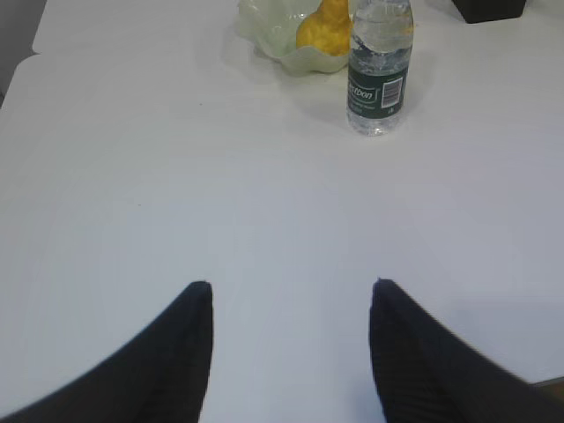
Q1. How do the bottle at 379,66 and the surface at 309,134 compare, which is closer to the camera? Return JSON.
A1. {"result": "bottle at 379,66"}

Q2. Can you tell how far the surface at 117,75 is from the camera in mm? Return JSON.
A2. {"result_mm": 595}

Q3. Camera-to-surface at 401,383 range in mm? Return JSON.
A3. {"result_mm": 95}

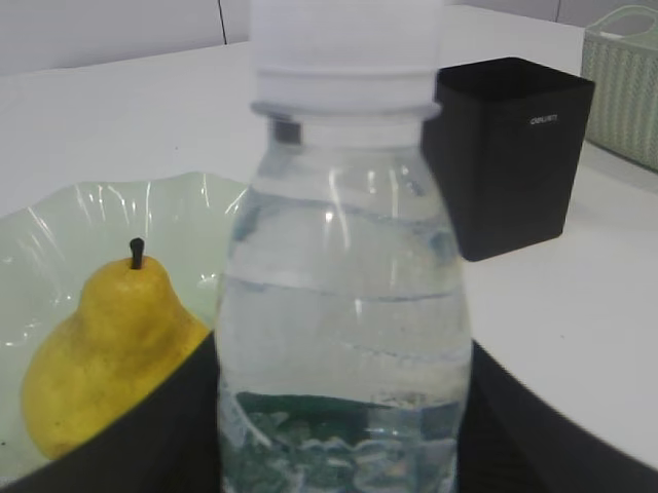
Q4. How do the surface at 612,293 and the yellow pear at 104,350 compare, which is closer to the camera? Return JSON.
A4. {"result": "yellow pear at 104,350"}

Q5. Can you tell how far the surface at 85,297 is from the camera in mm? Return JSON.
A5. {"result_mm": 176}

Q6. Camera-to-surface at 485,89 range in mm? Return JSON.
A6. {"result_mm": 299}

